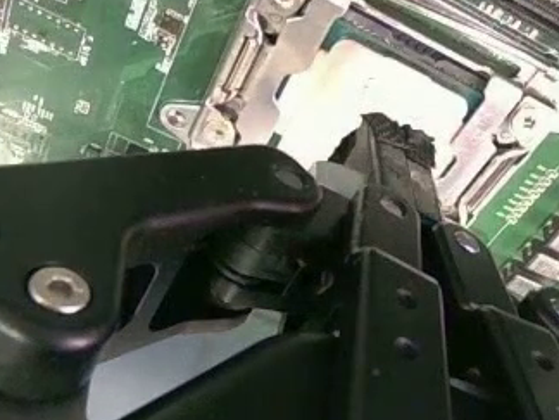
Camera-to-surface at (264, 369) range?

About 7.9 centimetres

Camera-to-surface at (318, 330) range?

About 9.6 centimetres

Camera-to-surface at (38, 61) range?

About 19.4 centimetres

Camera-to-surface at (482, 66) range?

About 16.6 centimetres

